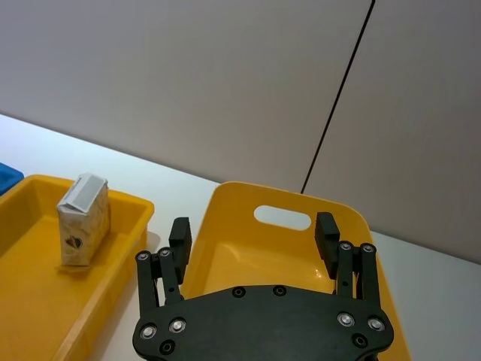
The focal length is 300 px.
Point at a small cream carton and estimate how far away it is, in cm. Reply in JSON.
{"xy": [84, 210], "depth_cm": 32.1}
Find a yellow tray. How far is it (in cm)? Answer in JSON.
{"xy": [55, 307], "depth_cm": 33.0}
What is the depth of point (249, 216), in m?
0.41
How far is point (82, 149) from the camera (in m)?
0.56
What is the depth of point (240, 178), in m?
0.55
